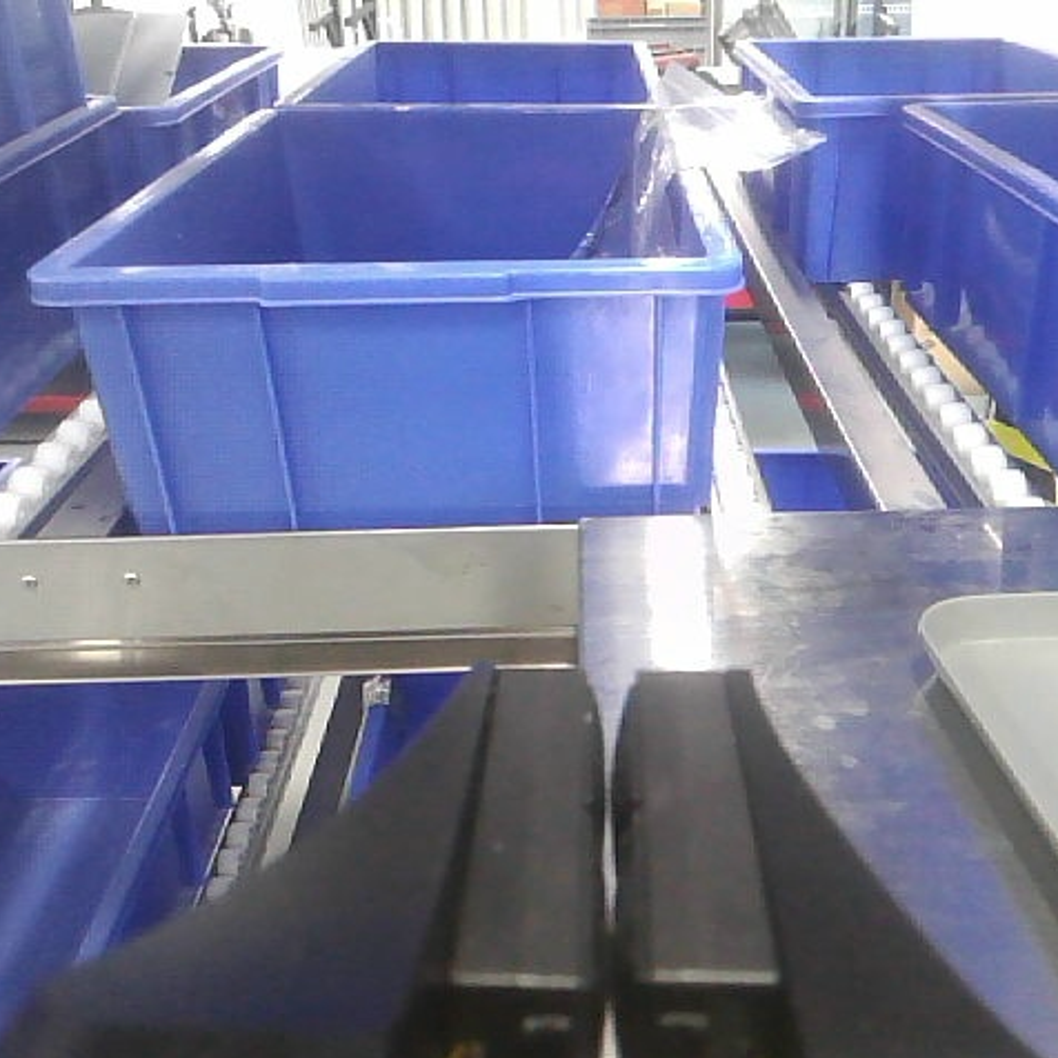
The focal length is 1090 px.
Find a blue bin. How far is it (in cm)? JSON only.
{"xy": [350, 323], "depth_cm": 54.5}
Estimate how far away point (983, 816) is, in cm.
34.3
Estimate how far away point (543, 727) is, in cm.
10.6
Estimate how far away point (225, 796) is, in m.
1.069
